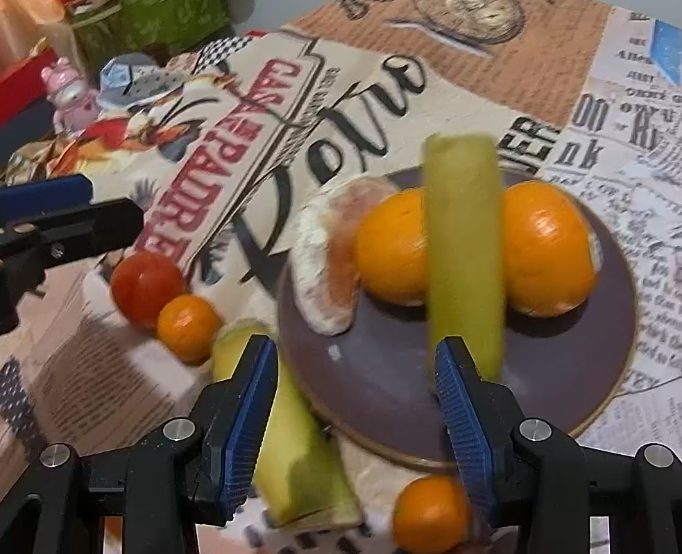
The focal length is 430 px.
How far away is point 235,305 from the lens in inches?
9.84

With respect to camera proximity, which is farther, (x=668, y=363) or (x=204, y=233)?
(x=204, y=233)

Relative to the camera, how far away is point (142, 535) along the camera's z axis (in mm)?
52

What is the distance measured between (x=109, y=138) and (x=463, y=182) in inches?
12.57

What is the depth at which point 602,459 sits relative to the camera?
0.07 metres

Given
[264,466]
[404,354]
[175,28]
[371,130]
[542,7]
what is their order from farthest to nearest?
[175,28], [542,7], [371,130], [404,354], [264,466]

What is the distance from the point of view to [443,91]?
35.6cm

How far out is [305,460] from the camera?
0.17 metres

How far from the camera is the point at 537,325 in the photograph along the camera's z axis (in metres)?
0.21

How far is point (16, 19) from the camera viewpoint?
1.03 metres

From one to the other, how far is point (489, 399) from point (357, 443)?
0.380 ft

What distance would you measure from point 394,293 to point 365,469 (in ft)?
0.28

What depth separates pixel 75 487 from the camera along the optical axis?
61mm

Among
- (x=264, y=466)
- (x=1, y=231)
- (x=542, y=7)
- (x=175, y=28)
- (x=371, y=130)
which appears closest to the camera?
(x=1, y=231)

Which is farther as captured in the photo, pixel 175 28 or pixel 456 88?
pixel 175 28

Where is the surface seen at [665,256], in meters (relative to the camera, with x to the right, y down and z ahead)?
(0.200, -0.009, 0.210)

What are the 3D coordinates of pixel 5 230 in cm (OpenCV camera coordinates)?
(-10.3, -1.2, 10.1)

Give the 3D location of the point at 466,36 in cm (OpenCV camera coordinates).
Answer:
(13.3, -25.4, 39.0)

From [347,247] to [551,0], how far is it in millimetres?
463

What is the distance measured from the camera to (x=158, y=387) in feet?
0.75

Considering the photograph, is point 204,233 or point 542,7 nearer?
point 204,233

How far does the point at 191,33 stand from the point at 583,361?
1.54m

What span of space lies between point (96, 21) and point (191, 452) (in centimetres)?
158.1
